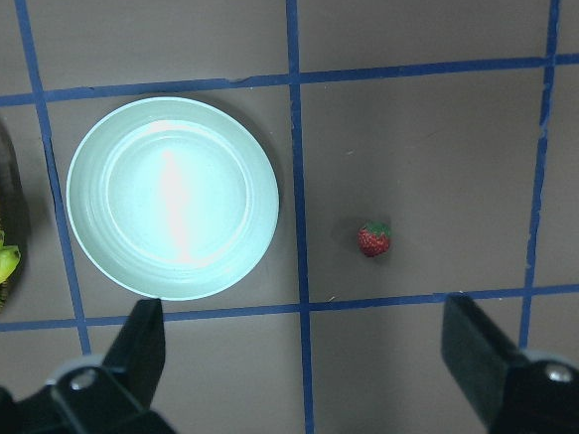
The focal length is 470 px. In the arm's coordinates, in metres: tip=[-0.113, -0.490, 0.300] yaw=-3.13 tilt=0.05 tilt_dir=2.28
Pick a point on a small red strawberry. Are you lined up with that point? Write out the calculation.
Small red strawberry: pixel (374, 234)
Where the gripper would land: (277, 159)
Error right in the image ≈ 0.092 m
Error up in the image ≈ -0.073 m
Image right, in the arm's axes = (cos(yaw), sin(yaw)) = (cos(-3.13), sin(-3.13)) = (-1.000, -0.012)
Image up, in the arm's axes = (-sin(yaw), cos(yaw)) = (0.012, -1.000)
Move = error right * image right + error up * image up = 0.092 * (-1.000, -0.012) + (-0.073) * (0.012, -1.000) = (-0.093, 0.072) m
Target = tip + move = (-0.113, -0.490) + (-0.093, 0.072) = (-0.206, -0.418) m
Distance to move = sqrt((-0.093)^2 + 0.072^2) = 0.118 m
Lined up (within 0.02 m)? 0.118 >= 0.02, so no
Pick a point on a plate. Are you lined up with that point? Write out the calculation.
Plate: pixel (174, 195)
Where the gripper would land: (277, 159)
Error right in the image ≈ -0.101 m
Error up in the image ≈ -0.033 m
Image right, in the arm's axes = (cos(yaw), sin(yaw)) = (cos(-3.13), sin(-3.13)) = (-1.000, -0.012)
Image up, in the arm's axes = (-sin(yaw), cos(yaw)) = (0.012, -1.000)
Move = error right * image right + error up * image up = -0.101 * (-1.000, -0.012) + (-0.033) * (0.012, -1.000) = (0.101, 0.034) m
Target = tip + move = (-0.113, -0.490) + (0.101, 0.034) = (-0.012, -0.456) m
Distance to move = sqrt(0.101^2 + 0.034^2) = 0.107 m
Lined up (within 0.02 m)? 0.107 >= 0.02, so no
